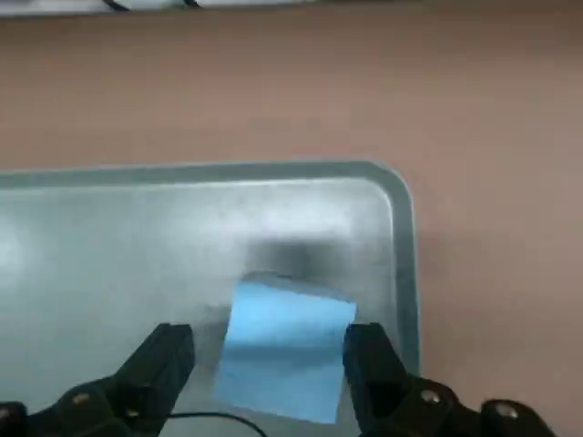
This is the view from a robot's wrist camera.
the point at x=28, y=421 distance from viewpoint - 8.5 centimeters
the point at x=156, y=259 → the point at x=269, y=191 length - 9.0 centimeters
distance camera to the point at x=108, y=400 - 9.1 centimeters
